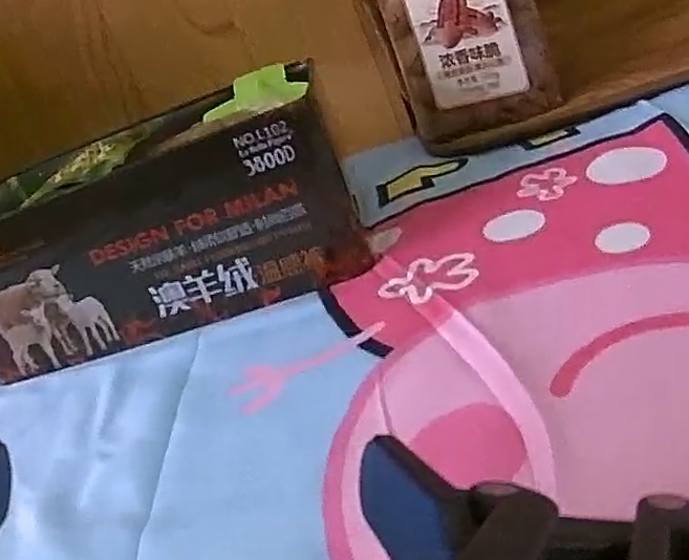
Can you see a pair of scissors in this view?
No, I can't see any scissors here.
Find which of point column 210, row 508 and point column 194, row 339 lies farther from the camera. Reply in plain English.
Point column 194, row 339, it's more distant.
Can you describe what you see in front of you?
I see a dark box with sheep pictured on it and a packaged item with a white label, both by a wooden surface at the edge of a light blue and pink cartoon-print cloth, with parts of my gripper at the bottom.
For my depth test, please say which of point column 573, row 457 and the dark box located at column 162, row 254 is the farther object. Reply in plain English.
The dark box located at column 162, row 254 lies farther out.
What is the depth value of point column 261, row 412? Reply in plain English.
Somewhere near 279 mm.
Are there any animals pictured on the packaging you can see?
Yes, sheep are pictured on the packaging.
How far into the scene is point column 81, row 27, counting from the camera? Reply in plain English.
530 mm.
